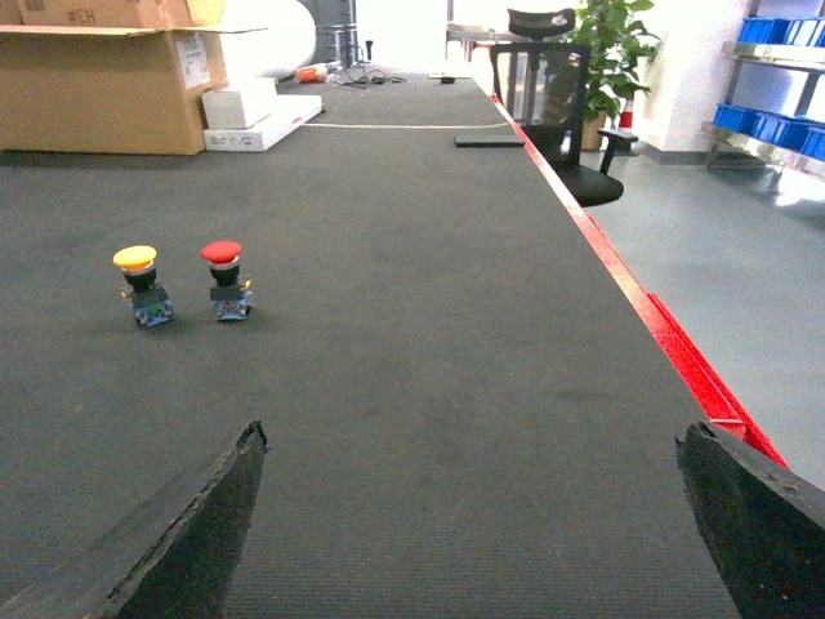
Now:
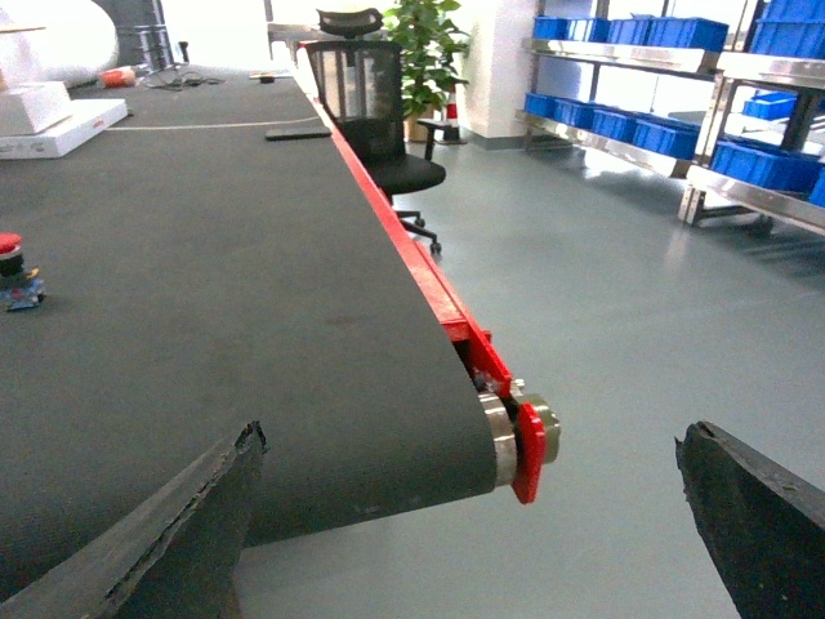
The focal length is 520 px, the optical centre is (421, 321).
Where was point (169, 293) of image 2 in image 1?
[373, 323]
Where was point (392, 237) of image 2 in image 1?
[619, 283]
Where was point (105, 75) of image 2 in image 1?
[301, 71]
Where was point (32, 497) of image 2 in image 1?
[241, 583]
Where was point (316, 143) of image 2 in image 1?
[509, 154]
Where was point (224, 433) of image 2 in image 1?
[454, 542]
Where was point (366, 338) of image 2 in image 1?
[613, 426]
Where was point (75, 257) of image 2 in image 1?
[278, 264]
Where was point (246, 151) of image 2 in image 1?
[437, 157]
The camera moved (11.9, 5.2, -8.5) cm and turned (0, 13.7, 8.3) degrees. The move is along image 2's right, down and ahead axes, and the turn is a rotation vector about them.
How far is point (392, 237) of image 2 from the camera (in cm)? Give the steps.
Match in image 1: (619, 283)
Lens distortion: small
With the camera's turn undone = (619, 283) rotated by (0, -13.7, -8.3) degrees = (480, 267)
Shift in x = 480 - 392 = 88 px
Pixels from centre = 480 - 421 = 59 px
Depth = (focal length × move right - pixels from centre × move ahead) / shift = (520 × 11.9 - 59 × (-8.5)) / 88 = (6188 - (-501.5)) / 88 = 6689.5 / 88 = 76.0 cm
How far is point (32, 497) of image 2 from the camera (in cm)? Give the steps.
Match in image 1: (241, 583)
Lens distortion: small
With the camera's turn undone = (241, 583) rotated by (0, -13.7, -8.3) degrees = (134, 648)
Shift in y = 648 - 497 = 151 px
Pixels from centre = 648 - 321 = 327 px
Depth = (focal length × move down - pixels from centre × move ahead) / shift = (520 × 5.2 - 327 × (-8.5)) / 151 = (2704 - (-2779.5)) / 151 = 5483.5 / 151 = 36.3 cm
